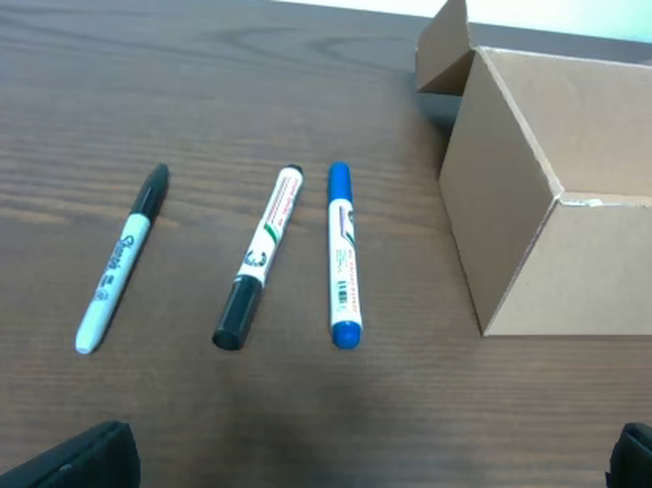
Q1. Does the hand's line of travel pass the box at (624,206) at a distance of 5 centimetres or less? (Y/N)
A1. N

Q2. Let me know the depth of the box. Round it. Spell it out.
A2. Twenty-one centimetres

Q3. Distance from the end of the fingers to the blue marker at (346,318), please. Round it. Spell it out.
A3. Sixteen centimetres

